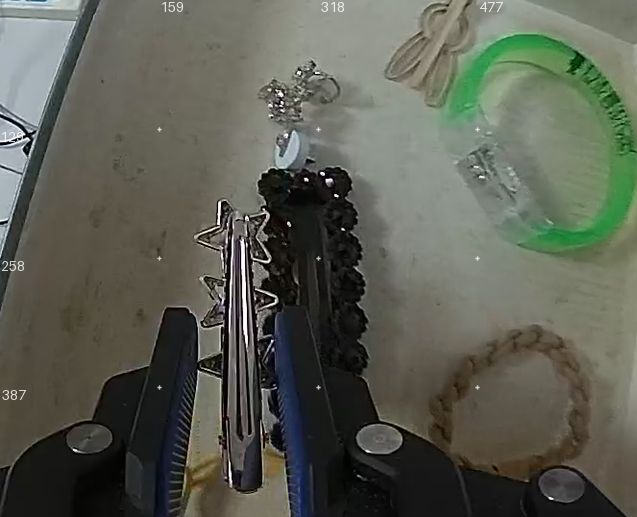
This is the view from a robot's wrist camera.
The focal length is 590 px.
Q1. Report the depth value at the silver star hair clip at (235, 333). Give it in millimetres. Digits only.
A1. 126

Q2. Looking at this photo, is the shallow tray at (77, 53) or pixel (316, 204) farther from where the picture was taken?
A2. pixel (316, 204)

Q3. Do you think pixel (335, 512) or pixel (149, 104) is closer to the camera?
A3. pixel (335, 512)

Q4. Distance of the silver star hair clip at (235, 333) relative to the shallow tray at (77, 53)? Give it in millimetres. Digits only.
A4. 85

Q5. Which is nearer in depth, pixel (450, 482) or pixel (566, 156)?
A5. pixel (450, 482)

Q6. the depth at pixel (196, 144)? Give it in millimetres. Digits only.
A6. 173

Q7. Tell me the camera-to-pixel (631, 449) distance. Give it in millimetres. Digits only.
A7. 186

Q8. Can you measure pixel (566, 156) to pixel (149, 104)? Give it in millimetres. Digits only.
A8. 145

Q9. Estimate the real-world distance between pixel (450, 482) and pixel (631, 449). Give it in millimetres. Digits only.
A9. 152

